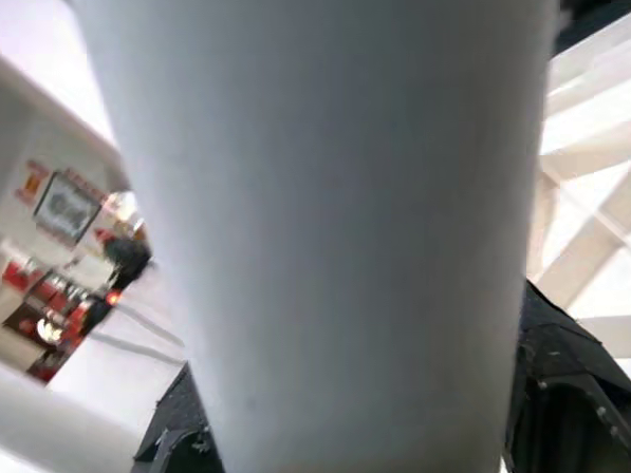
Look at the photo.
- Find the distance between the shaft at (323,251) and the camera.
1. 49 mm
2. 23 mm
- 1.
- depth of point (509,445)
1. 31 mm
2. 145 mm
3. 314 mm
4. 67 mm
- 4.
- Which is nearest the camera out of point (163,110) and point (601,242)?
1. point (163,110)
2. point (601,242)
- 1.
- What's the z-distance of point (245,69) from the camera?
1. 43 mm
2. 20 mm
- 1.
- Give me the difference in range between point (524,434) and point (488,35), the first being farther.
1. 42 mm
2. 5 mm
3. 10 mm
4. 20 mm
- 4.
